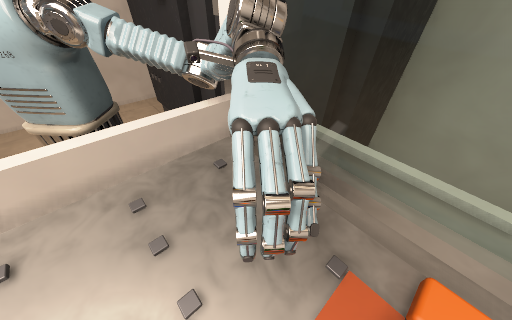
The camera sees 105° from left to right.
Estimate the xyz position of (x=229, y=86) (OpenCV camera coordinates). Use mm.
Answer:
(-78, -217, 581)

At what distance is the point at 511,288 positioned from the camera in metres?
0.27

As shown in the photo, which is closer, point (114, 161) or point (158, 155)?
point (114, 161)

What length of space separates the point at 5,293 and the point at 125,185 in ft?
0.67

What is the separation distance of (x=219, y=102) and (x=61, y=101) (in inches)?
17.68

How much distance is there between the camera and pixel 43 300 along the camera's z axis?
0.26 m

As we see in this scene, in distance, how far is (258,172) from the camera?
0.45m

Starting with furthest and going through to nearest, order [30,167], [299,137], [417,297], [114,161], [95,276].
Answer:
[114,161] → [30,167] → [95,276] → [417,297] → [299,137]

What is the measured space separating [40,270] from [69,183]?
0.544 ft

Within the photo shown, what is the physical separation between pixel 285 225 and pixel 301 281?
0.569ft

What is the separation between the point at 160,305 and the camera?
0.832 ft

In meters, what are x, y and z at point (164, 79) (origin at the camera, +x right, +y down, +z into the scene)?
(-0.934, -0.822, 2.005)

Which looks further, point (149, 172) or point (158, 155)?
point (158, 155)

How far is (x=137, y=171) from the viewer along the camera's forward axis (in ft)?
1.55

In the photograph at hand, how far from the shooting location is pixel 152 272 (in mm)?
283

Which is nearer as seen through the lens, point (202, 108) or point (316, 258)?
point (316, 258)

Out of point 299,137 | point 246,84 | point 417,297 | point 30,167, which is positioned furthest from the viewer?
point 30,167

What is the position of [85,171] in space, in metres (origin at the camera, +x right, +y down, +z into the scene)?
(-0.344, 0.023, 0.397)

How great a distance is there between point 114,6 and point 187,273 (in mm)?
3271

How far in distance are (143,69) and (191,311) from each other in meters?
3.38

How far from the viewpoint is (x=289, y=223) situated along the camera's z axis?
0.15m

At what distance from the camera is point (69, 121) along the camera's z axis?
601 mm

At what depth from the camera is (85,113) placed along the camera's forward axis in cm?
60.4
